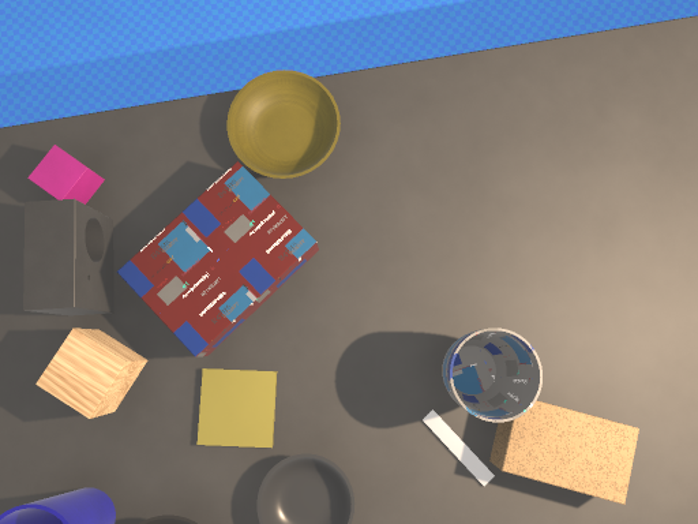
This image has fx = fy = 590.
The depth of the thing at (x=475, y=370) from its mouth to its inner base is 9cm.
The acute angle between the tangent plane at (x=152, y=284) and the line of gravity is 90°.
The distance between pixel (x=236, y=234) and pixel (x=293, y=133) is 13cm.
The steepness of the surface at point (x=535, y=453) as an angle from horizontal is 0°.
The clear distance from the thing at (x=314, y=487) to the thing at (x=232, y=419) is 2cm.
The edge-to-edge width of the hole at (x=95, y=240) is 4cm.
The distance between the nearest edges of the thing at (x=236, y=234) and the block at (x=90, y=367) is 4cm.
